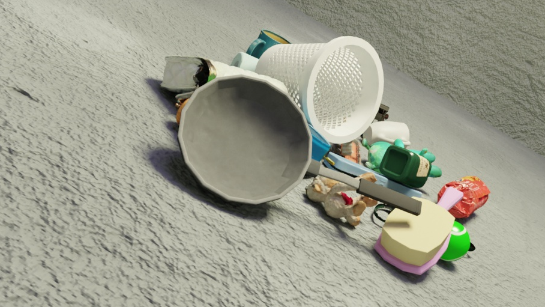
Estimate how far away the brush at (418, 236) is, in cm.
84.0
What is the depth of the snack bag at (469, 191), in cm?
116.8
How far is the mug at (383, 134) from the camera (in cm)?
125.5
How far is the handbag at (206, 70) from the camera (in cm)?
93.8
